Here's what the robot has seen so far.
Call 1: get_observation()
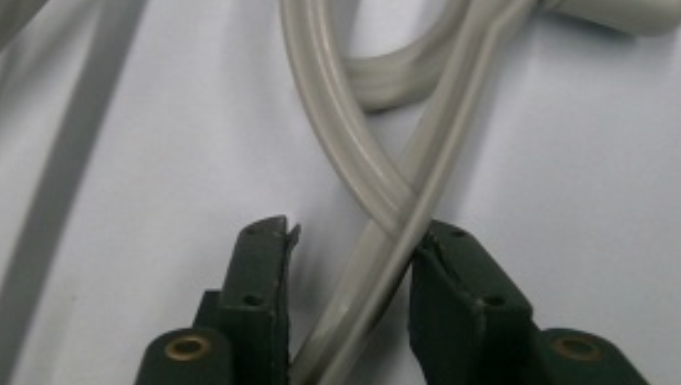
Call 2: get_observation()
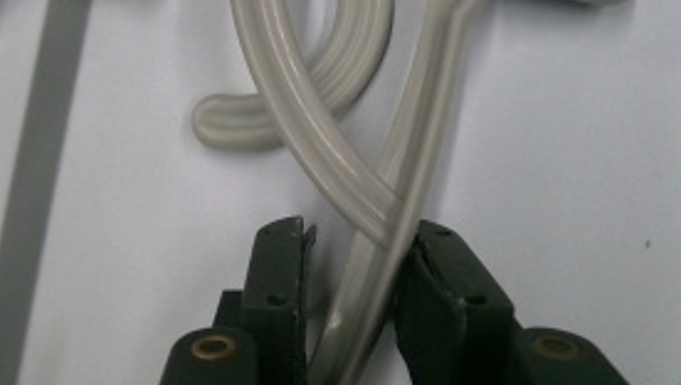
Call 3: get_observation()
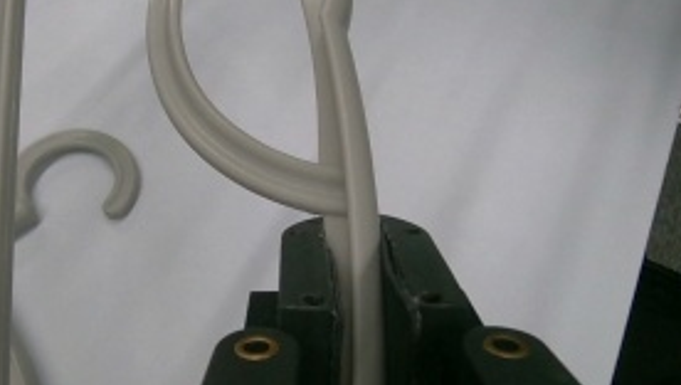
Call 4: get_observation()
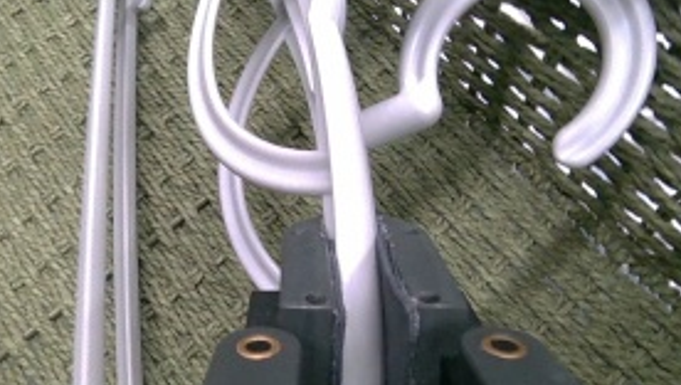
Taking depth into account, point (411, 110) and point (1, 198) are 186 mm apart.
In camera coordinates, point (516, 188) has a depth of 228 mm.
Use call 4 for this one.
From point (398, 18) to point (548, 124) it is 79 mm.
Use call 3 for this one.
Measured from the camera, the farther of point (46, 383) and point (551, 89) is point (551, 89).
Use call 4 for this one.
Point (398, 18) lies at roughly 238 mm from the camera.
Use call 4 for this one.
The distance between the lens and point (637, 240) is 205 mm.
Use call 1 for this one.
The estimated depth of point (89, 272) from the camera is 116 mm.
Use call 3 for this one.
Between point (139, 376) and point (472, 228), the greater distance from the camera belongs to point (472, 228).
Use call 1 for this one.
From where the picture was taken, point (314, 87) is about 96 mm away.
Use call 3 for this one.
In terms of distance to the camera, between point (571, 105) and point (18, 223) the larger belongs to point (571, 105).
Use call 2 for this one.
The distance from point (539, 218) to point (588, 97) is 28 mm.
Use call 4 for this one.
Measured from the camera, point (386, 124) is 166 mm away.
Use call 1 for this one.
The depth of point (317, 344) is 90 mm.
